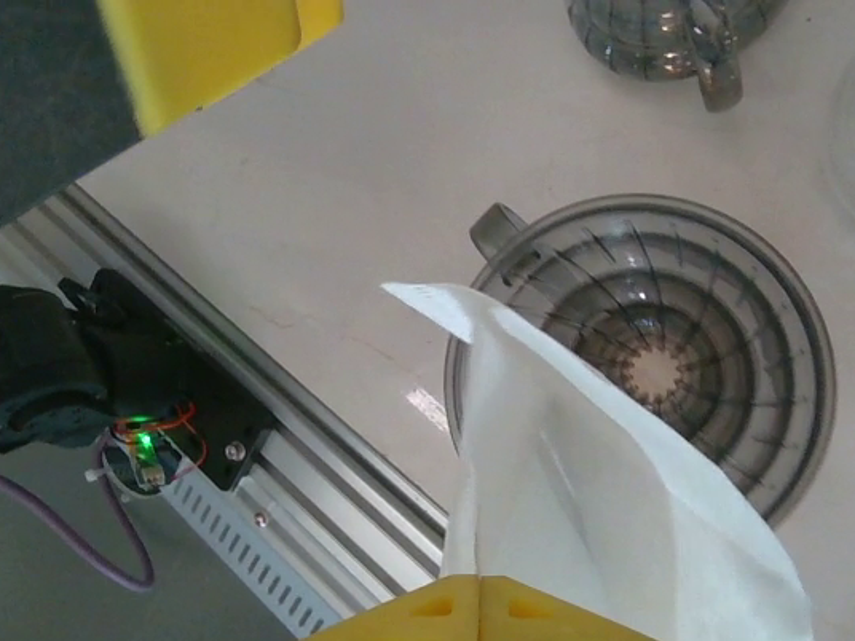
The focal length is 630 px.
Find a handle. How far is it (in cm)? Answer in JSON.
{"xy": [709, 31], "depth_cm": 23.3}
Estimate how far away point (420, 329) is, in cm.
38.2
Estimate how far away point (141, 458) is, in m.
0.455
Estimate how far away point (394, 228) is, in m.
0.384
